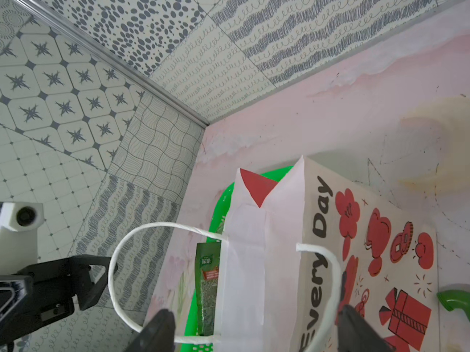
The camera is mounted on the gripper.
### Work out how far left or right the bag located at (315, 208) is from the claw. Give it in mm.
43 right

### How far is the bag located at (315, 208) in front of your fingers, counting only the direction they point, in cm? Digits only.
8.5

